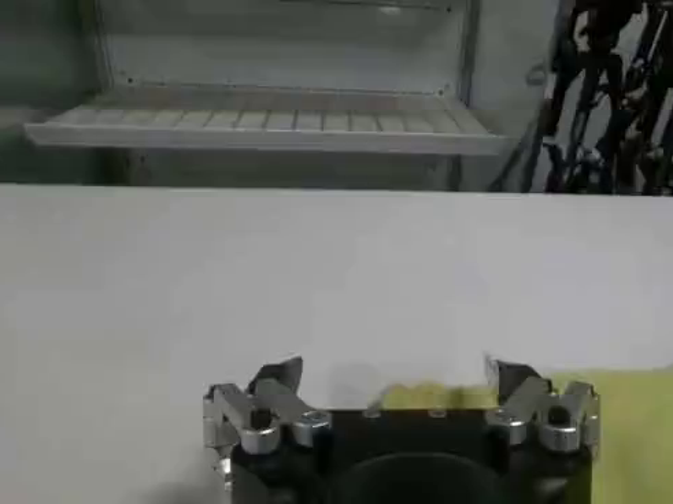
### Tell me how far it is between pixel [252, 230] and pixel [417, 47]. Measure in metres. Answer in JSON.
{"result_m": 0.955}

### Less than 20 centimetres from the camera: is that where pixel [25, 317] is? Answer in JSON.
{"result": false}

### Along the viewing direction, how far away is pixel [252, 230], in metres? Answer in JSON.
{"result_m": 0.388}

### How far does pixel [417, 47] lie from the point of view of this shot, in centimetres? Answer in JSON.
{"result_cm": 114.8}

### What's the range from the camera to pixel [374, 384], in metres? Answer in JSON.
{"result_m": 0.236}

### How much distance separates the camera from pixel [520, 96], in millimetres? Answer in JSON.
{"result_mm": 824}

